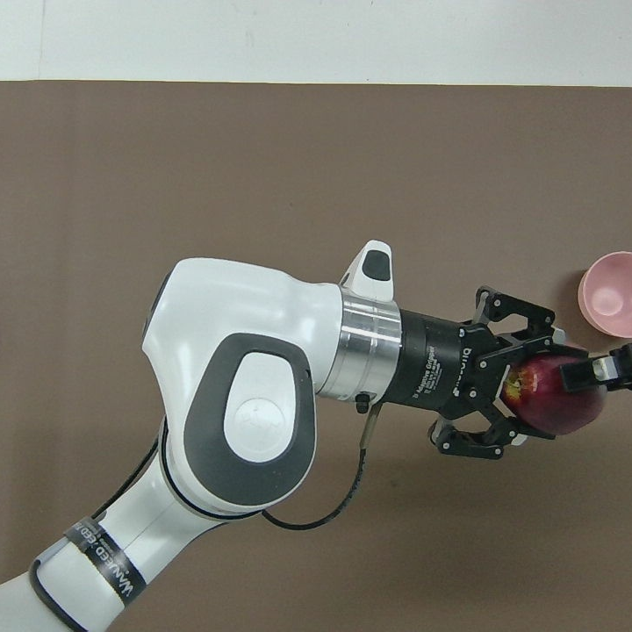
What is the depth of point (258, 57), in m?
0.94
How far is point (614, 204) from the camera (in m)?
0.91
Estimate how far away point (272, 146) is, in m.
0.92
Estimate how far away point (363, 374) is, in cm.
44.0
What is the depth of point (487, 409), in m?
0.50
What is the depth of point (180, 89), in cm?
92.8
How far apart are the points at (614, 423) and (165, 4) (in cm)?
93.1
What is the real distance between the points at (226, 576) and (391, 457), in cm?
28.1
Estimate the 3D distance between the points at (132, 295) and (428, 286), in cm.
43.7
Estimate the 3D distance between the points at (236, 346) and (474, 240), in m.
0.60
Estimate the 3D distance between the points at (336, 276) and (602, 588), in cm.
56.7
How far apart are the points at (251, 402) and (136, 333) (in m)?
0.53
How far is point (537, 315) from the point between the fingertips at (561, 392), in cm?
8.6
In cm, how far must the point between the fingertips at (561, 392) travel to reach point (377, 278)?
19.9
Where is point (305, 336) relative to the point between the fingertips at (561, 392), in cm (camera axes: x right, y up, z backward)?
-22.5, 5.2, 9.6
